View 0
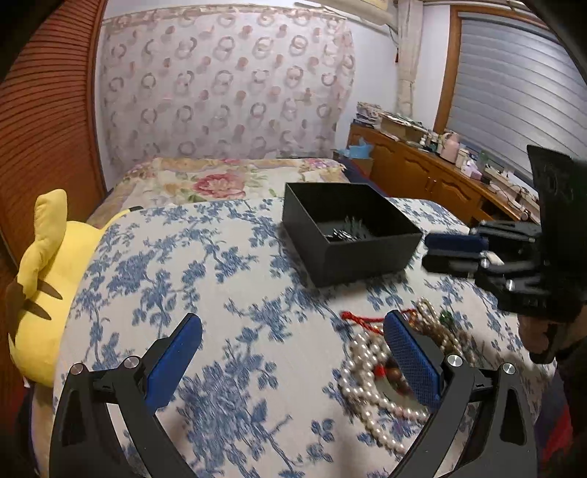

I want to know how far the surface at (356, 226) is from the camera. 0.326 m
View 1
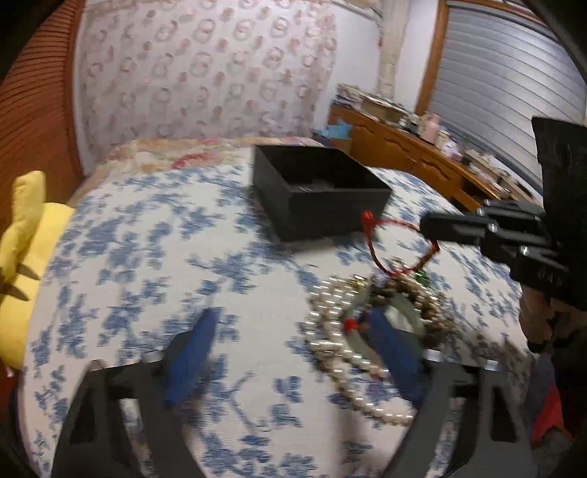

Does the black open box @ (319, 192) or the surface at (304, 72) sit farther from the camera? the surface at (304, 72)
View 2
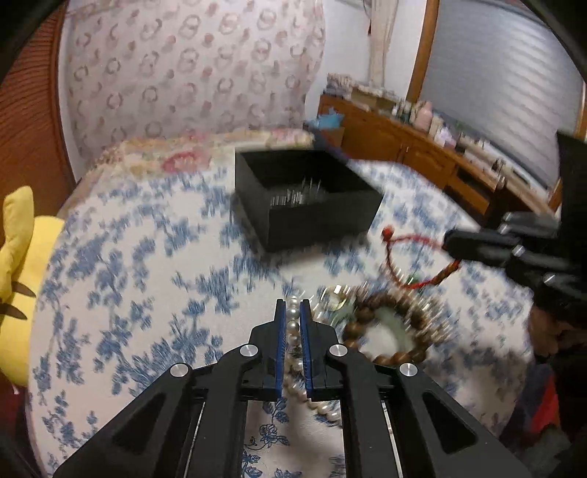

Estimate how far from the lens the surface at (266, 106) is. 1.780 m
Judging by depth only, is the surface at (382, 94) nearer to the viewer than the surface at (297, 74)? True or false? true
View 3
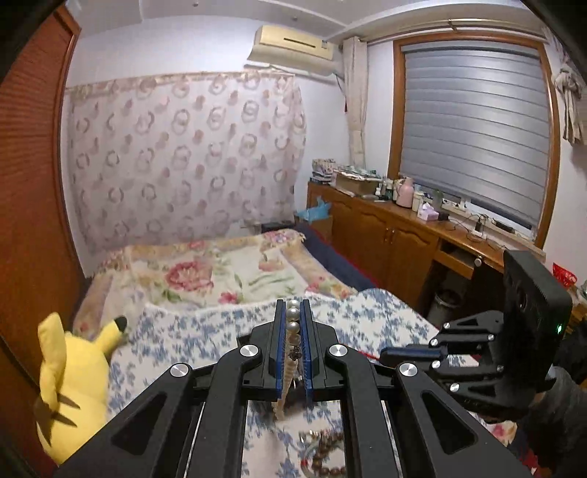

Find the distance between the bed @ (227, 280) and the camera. 1.081 m
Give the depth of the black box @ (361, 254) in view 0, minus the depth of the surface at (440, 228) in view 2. -0.095 m
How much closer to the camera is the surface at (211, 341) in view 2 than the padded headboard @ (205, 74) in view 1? 1.196 m
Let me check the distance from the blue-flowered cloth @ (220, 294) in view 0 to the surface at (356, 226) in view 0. 0.219 m
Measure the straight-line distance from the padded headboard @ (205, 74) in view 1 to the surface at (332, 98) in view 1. 1.277 m
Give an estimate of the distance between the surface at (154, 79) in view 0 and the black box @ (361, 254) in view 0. 2.089 m
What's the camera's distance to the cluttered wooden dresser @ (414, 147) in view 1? 1.288 m
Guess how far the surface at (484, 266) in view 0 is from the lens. 0.112 m
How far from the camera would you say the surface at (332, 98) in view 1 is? 1.926 m
